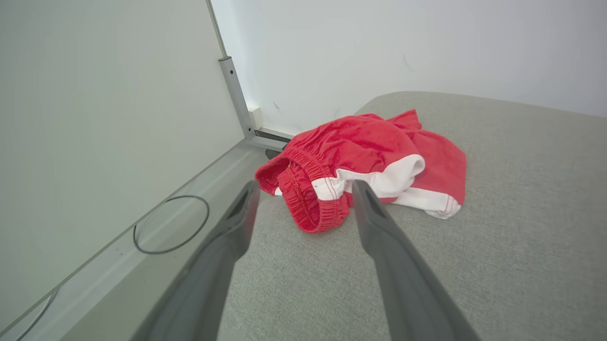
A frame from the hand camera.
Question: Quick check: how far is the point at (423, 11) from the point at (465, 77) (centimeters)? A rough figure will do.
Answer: ~17 centimeters

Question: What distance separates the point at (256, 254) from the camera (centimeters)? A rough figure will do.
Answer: ~23 centimeters

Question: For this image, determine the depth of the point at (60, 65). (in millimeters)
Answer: ~423 millimeters

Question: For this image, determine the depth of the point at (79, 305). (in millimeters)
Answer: ~595 millimeters

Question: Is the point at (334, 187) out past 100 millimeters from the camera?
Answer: yes

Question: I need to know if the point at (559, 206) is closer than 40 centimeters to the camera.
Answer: yes

